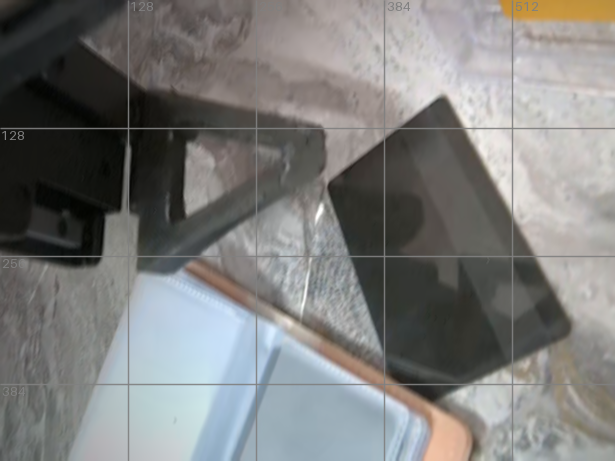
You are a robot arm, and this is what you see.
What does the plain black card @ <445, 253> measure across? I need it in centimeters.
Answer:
5.3 cm.
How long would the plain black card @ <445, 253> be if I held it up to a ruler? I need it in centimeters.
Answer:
8.4 cm.
